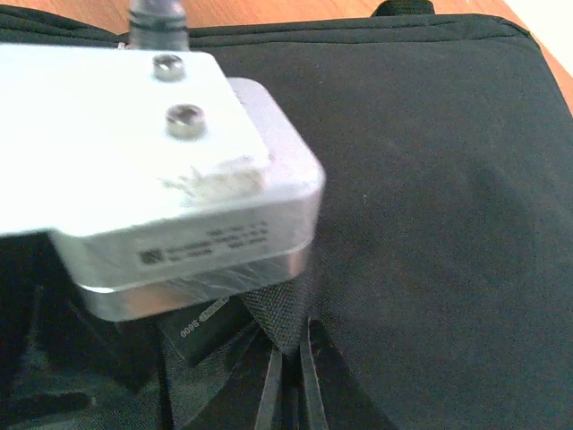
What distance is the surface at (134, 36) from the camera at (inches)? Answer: ~3.0 inches
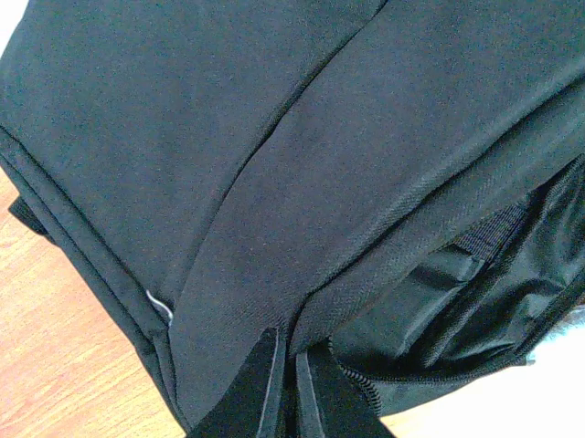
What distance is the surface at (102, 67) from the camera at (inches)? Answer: ~10.0 inches
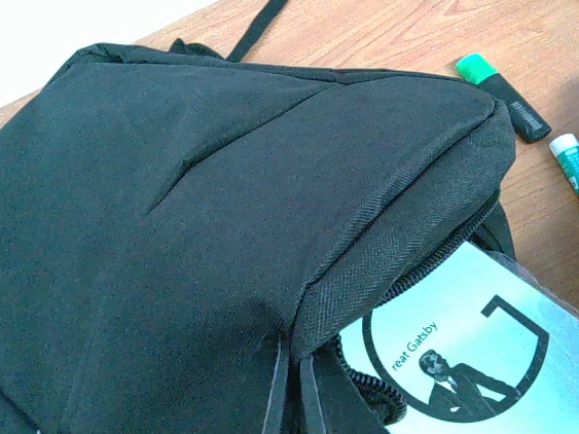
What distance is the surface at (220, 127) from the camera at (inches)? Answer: ~9.0 inches
